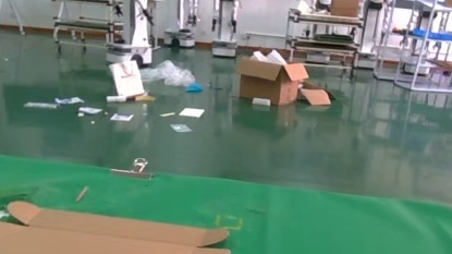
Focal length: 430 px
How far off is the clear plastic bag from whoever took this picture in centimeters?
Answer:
484.4 centimetres.
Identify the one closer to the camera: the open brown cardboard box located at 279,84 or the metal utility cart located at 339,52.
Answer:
The open brown cardboard box.
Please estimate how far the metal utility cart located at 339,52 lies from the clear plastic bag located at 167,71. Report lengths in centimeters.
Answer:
245.5 centimetres.
